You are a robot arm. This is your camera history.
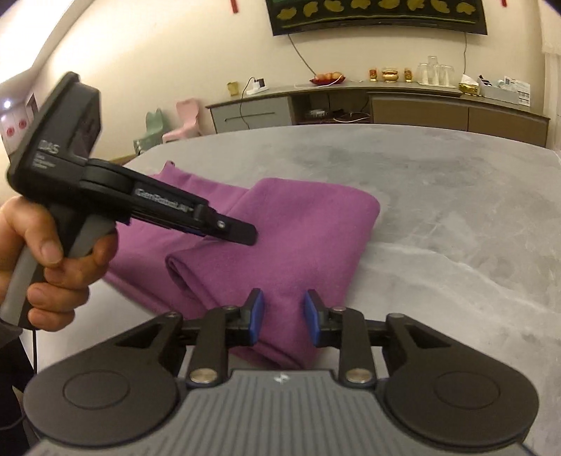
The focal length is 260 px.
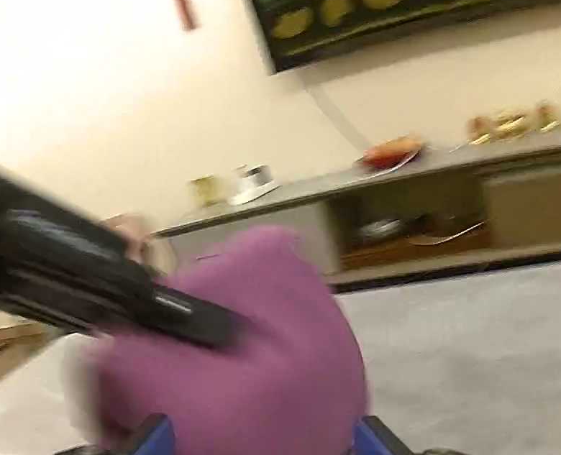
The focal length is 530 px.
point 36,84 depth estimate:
2.433m.
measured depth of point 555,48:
1.584m.
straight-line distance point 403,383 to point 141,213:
2.175m.
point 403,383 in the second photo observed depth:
0.385m.
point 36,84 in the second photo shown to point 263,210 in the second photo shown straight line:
1.489m.
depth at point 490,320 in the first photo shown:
0.141m.
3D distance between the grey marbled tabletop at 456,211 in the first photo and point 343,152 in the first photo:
0.231m.
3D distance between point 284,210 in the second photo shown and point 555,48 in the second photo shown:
1.085m.
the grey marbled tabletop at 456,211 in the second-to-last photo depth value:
0.248m.
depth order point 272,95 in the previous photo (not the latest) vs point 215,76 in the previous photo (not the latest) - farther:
Point 215,76 in the previous photo (not the latest).
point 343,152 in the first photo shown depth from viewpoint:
0.425m.
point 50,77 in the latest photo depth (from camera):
2.391m.
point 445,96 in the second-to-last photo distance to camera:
1.094m.
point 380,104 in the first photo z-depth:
1.258m.
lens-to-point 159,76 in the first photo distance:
2.057m.
